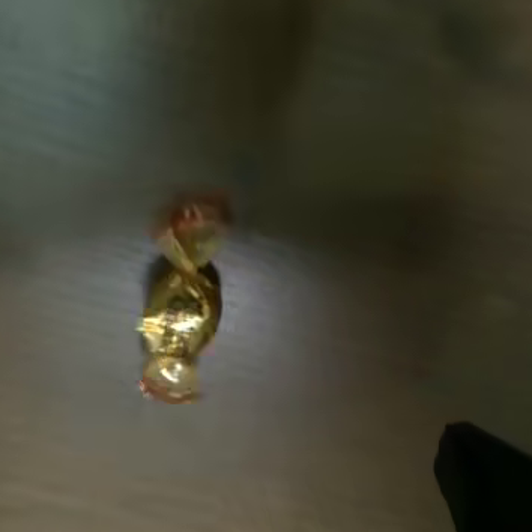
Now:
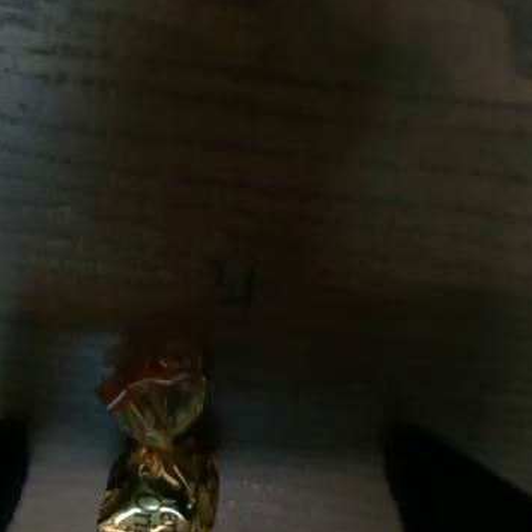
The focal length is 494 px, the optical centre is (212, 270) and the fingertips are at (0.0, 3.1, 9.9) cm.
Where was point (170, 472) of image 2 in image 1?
[193, 287]
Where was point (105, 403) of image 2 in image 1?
[154, 240]
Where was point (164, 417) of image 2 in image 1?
[195, 251]
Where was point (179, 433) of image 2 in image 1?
[201, 264]
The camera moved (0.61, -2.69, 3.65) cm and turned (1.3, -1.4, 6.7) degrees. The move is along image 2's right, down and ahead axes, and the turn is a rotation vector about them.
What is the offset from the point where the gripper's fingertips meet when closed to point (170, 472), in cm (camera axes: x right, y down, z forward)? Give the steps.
In image 1: (193, 287)
Lens distortion: small
Corrected for the turn = (193, 287) rotated by (-1.3, 1.4, -6.7) degrees = (208, 300)
Parallax in y = 300 − 472 = -172 px
Pixels from centre = 300 − 270 = 30 px
Depth = (focal length × move down − pixels from centre × move ahead) ÷ parallax = (494 × (-2.69) − 30 × 3.65) ÷ (-172) = (-1328.86 − 109.5) ÷ (-172) = -1438.36 ÷ (-172) = 8.4 cm
Right of the camera = (x − centre x) × depth ÷ focal length = (170 − 212) × 8.4 ÷ 494 = -0.7 cm
Down from the camera = (y − centre y) × depth ÷ focal length = (472 − 270) × 8.4 ÷ 494 = 3.4 cm
From the fingertips = (right, down, depth) − fingertips = (-0.7, 3.4, 8.4) − (0.0, 3.1, 9.9) = (-0.7, 0.3, -1.5) cm
Would closing now pinch that exact spot? yes
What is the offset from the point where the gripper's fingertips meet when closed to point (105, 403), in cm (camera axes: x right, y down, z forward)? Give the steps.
In image 1: (154, 240)
Lens distortion: small
Corrected for the turn = (154, 240) rotated by (-1.3, 1.4, -6.7) degrees = (164, 258)
Parallax in y = 258 − 403 = -145 px
Pixels from centre = 258 − 270 = -12 px
Depth = (focal length × move down − pixels from centre × move ahead) ÷ parallax = (494 × (-2.69) − (-12) × 3.65) ÷ (-145) = (-1328.86 − (-43.8)) ÷ (-145) = -1285.06 ÷ (-145) = 8.9 cm
Right of the camera = (x − centre x) × depth ÷ focal length = (105 − 212) × 8.9 ÷ 494 = -1.9 cm
Down from the camera = (y − centre y) × depth ÷ focal length = (403 − 270) × 8.9 ÷ 494 = 2.4 cm
From the fingertips = (right, down, depth) − fingertips = (-1.9, 2.4, 8.9) − (0.0, 3.1, 9.9) = (-1.9, -0.7, -1.0) cm
Would closing now pinch that exact spot? maybe
